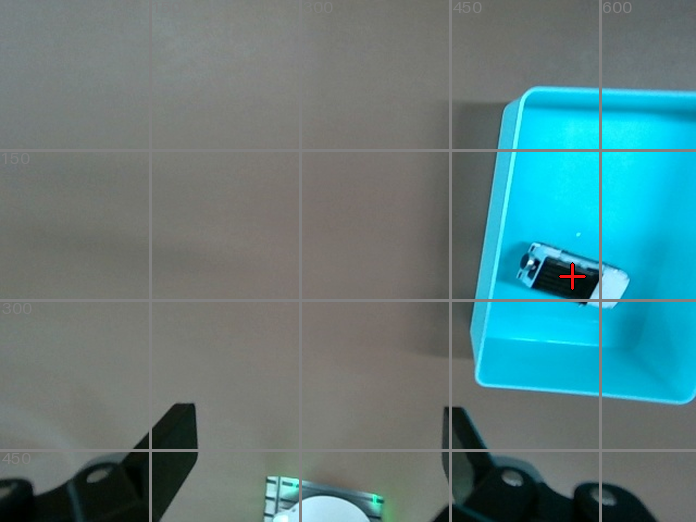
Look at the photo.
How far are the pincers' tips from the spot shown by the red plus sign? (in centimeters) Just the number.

37.9

